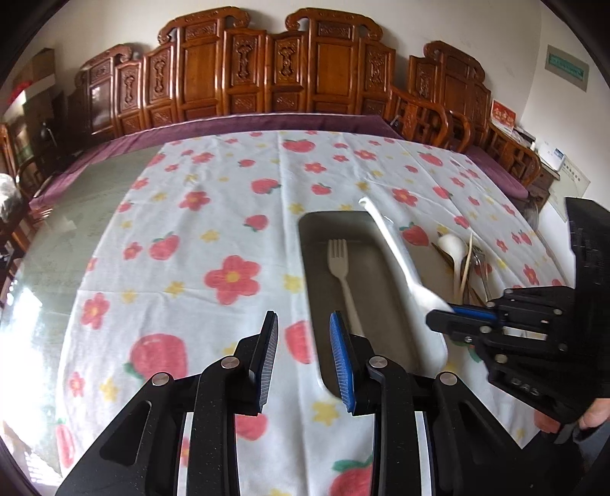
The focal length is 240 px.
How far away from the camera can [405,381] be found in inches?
2.54

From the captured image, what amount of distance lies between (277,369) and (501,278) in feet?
1.269

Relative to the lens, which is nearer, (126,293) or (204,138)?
(126,293)

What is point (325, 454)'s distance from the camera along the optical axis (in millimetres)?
158

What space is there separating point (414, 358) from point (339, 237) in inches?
6.93

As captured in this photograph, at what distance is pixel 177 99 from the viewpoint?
2.967ft

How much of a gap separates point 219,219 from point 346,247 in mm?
192

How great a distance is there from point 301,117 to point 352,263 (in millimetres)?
967

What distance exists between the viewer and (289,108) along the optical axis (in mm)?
1047

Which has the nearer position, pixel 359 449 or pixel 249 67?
pixel 359 449

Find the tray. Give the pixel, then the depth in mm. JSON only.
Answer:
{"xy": [384, 317], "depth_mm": 252}

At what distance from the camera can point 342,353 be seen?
84 mm

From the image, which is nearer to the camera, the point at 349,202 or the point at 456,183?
the point at 349,202

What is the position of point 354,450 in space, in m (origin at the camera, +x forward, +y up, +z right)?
(0.161, -0.177, 0.046)

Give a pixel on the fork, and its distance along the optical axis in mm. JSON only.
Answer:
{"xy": [342, 279], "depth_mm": 278}

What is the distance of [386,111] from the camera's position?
1.058 metres

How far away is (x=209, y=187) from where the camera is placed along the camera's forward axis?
390 mm

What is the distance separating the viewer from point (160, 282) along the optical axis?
260 mm

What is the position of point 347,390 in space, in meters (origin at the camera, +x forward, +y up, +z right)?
(0.070, -0.045, 0.015)
